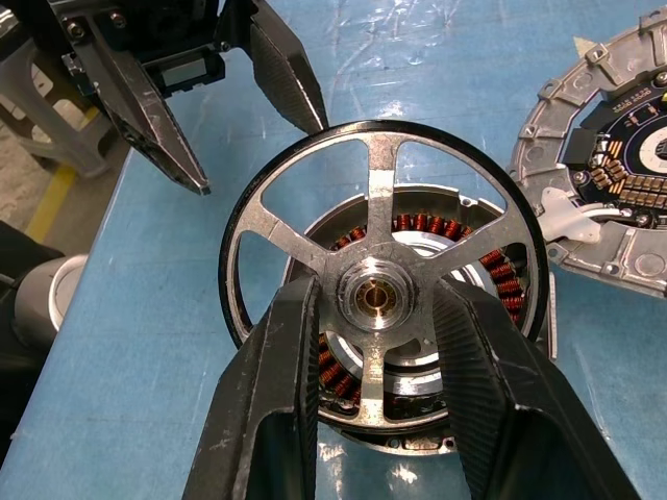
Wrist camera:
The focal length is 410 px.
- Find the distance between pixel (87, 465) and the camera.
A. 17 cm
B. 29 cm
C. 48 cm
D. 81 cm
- A.
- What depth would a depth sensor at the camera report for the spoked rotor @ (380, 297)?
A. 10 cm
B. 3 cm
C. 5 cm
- A.
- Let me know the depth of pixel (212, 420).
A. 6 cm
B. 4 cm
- A.
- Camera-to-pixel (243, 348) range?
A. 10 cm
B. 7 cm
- B.
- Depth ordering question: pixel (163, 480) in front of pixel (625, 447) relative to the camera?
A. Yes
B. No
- B.
